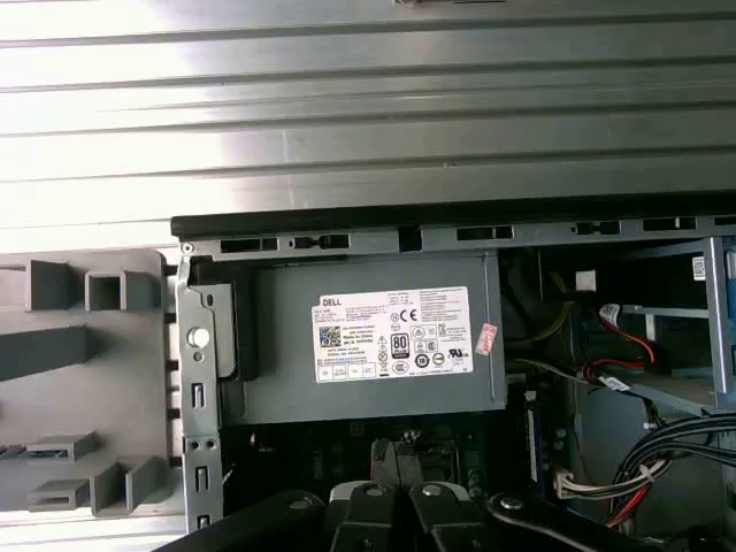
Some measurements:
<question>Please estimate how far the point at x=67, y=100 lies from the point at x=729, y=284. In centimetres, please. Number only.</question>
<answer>48.9</answer>
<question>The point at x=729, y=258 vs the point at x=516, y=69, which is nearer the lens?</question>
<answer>point at x=729, y=258</answer>
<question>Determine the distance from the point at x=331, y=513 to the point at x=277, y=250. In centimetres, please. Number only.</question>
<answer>13.0</answer>
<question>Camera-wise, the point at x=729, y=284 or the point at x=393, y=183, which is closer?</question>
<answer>point at x=729, y=284</answer>
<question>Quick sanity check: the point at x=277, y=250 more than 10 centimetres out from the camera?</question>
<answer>yes</answer>
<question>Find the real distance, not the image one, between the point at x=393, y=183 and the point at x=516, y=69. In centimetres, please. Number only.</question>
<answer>14.5</answer>
